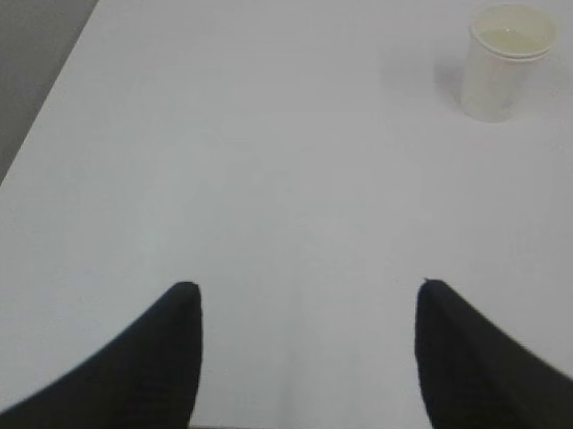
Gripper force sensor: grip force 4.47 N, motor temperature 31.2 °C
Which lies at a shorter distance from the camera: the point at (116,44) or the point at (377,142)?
The point at (377,142)

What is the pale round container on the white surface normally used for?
Holding drinks

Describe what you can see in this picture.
A pale, cream-coloured cup stands near the far right of a plain white surface, with two dark gripper fingers at the bottom of the view.

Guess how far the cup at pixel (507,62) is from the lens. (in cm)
41.3cm

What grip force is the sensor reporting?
The grip force is 4.47 N.

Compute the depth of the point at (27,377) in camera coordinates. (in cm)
36.7cm

